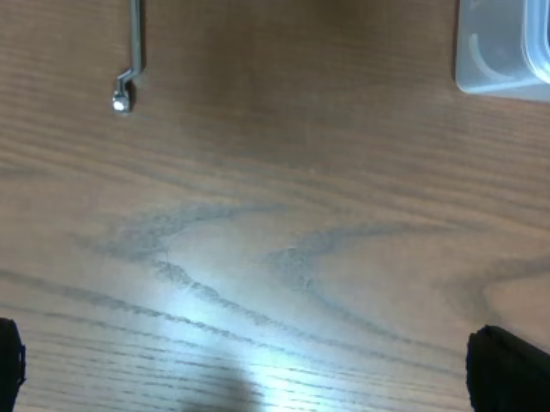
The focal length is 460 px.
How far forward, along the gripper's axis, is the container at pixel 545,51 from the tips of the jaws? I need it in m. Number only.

0.11

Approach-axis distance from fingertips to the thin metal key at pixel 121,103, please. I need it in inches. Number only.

8

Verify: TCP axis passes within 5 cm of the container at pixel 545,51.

No

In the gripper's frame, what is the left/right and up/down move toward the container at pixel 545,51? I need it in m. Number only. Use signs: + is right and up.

0.11, 0.04

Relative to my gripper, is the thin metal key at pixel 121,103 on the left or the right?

left

